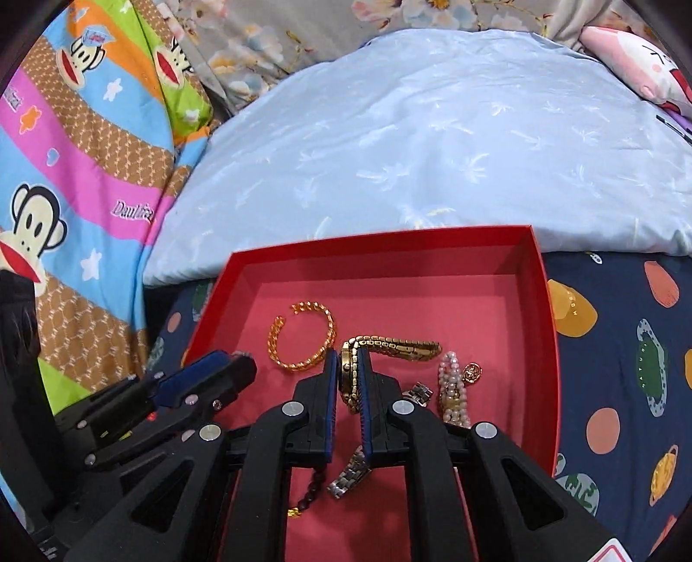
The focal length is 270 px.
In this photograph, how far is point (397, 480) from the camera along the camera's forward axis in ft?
0.421

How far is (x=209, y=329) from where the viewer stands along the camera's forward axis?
202mm

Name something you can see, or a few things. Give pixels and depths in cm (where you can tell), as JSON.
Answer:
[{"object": "bead bracelet", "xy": [309, 491]}, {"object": "silver watch", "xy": [348, 476], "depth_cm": 13.3}, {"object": "gold watch", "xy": [389, 346], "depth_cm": 13.0}]

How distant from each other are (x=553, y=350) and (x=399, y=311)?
0.112 meters

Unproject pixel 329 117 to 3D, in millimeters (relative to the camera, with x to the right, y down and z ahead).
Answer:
(-29, -277, 363)

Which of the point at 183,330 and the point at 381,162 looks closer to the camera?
the point at 381,162

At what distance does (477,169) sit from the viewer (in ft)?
0.631

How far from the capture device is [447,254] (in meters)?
0.169

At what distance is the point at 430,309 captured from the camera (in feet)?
0.593

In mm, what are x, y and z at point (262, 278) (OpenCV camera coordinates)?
(-80, -12, 244)

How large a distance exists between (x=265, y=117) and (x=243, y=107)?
1.445ft

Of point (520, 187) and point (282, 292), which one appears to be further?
point (282, 292)

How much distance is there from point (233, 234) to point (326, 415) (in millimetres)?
248

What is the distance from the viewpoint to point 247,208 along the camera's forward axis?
0.286 m

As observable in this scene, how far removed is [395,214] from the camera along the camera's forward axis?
197 millimetres

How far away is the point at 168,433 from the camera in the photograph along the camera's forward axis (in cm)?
7.6

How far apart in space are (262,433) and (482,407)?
0.128 metres

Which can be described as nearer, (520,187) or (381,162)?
(520,187)
